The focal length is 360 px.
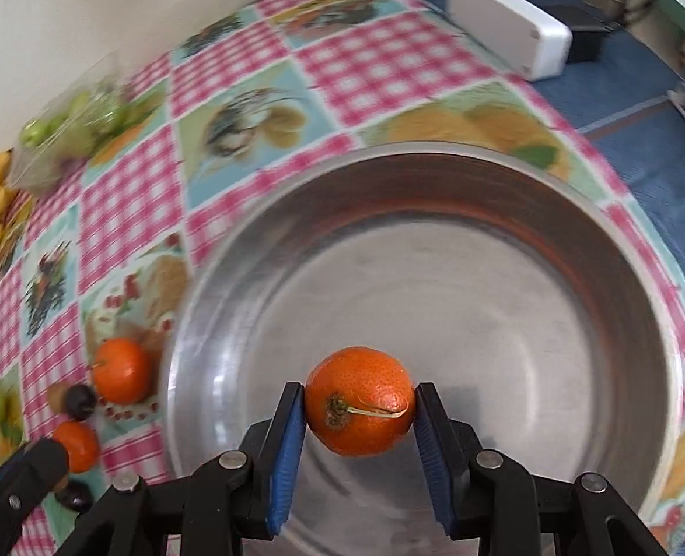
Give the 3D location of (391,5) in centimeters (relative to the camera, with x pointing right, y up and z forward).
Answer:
(4.4, 26.3, 26.7)

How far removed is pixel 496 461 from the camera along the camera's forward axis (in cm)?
7.1

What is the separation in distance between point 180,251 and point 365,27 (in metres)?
0.24

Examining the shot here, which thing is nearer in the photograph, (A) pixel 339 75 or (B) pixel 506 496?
(B) pixel 506 496

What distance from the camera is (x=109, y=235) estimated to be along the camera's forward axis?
0.814 feet

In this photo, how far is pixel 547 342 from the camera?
14.3cm

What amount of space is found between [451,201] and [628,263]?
0.298 feet

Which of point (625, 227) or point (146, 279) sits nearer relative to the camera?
point (625, 227)

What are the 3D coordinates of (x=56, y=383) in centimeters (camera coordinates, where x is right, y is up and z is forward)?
(-21.3, -7.3, 19.3)

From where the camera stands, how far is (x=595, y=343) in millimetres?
133

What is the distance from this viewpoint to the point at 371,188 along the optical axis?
0.17m

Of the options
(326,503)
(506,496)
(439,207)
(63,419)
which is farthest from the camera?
(63,419)

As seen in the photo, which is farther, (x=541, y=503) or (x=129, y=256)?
(x=129, y=256)

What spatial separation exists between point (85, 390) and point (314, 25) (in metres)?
0.36

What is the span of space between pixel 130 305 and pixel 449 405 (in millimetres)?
207

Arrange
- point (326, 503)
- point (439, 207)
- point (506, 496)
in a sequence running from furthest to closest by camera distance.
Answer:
point (439, 207) > point (326, 503) > point (506, 496)

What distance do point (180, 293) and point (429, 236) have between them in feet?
0.49

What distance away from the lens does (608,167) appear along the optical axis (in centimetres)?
16.4

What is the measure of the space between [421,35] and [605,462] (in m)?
0.32

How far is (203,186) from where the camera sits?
9.15 inches

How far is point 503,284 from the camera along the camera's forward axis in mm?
158

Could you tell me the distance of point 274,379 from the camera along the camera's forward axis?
0.557 feet

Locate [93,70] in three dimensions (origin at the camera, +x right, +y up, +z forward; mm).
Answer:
(-321, 272, 317)
